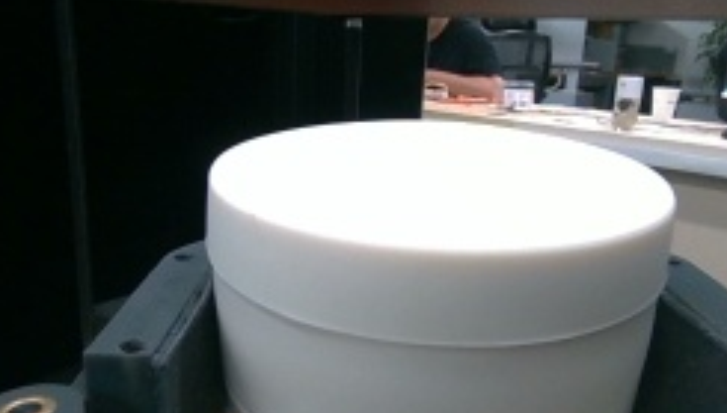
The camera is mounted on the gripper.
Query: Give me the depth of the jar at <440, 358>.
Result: ~0.06m
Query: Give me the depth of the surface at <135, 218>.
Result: ~1.31m
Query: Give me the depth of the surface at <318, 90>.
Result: ~1.39m
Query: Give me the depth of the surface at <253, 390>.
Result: ~0.08m
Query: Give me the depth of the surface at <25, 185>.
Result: ~1.14m
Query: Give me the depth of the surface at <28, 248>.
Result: ~1.16m
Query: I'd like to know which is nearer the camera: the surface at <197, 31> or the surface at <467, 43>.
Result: The surface at <197, 31>
